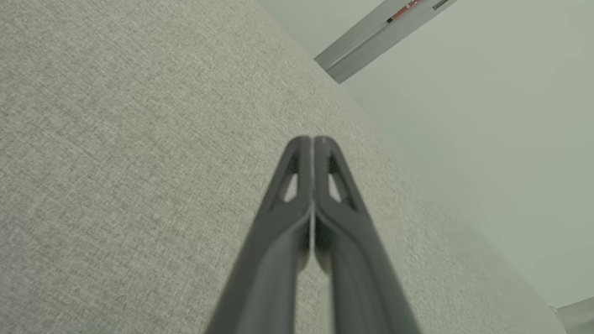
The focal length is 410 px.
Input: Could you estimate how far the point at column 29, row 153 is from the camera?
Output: It's 16.7 cm away.
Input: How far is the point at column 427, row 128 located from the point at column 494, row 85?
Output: Estimated: 15.3 cm.
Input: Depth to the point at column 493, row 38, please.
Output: About 70.4 cm.
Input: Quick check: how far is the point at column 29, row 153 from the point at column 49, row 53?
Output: It's about 5.7 cm.
